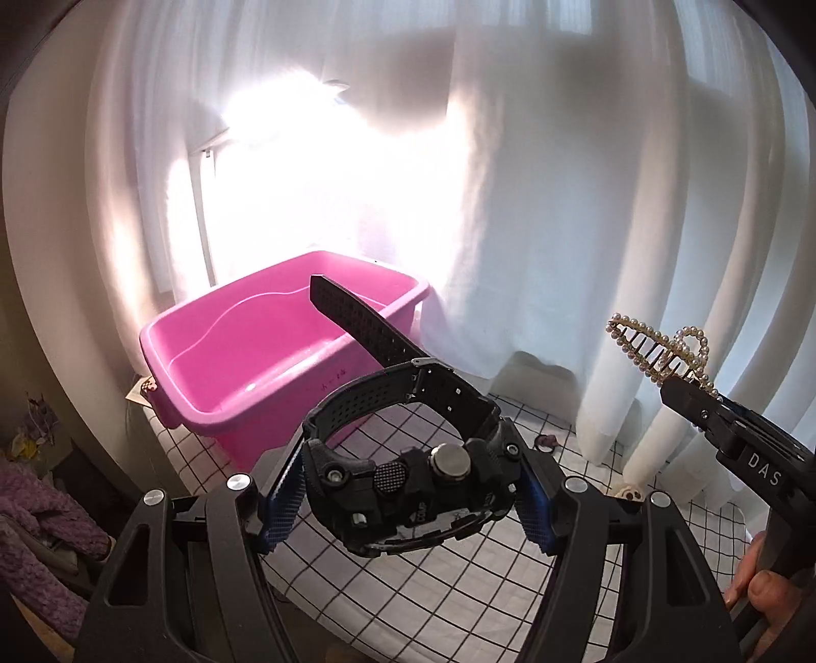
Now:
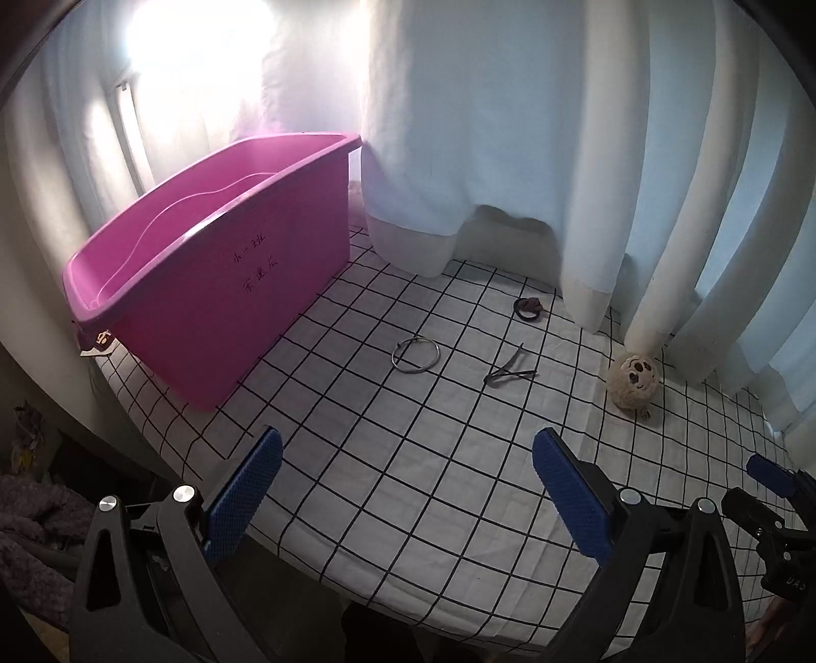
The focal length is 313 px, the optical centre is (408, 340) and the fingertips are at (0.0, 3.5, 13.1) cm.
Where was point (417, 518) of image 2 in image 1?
[440, 602]
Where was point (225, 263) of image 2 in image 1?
[312, 392]
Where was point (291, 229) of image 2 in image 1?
[365, 365]
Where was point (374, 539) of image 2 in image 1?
[405, 616]
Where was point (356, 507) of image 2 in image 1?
[392, 590]
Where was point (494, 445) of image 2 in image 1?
[505, 554]
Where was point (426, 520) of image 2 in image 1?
[446, 604]
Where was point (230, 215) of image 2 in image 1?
[327, 362]
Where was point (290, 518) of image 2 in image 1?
[336, 592]
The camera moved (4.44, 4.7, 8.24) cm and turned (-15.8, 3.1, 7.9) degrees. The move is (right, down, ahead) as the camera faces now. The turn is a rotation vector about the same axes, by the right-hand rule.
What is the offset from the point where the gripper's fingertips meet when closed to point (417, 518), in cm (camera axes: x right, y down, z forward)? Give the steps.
Match in image 1: (440, 602)
Lens distortion: too large to triangulate
Depth ≈ 23.6 cm
Right of the camera ≈ 0.8 cm
Down from the camera ≈ 15.1 cm
Offset = (right, down, depth) − fingertips = (0.8, 15.1, 23.6) − (0.0, 3.5, 13.1) = (0.8, 11.6, 10.5) cm
Between the fingers? no
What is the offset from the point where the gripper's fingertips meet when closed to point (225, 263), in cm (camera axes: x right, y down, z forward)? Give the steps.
Match in image 1: (312, 392)
Lens distortion: too large to triangulate
Depth ≈ 23.0 cm
Right of the camera ≈ -15.8 cm
Down from the camera ≈ -6.6 cm
Offset = (right, down, depth) − fingertips = (-15.8, -6.6, 23.0) − (0.0, 3.5, 13.1) = (-15.8, -10.1, 9.9) cm
Between the fingers? no
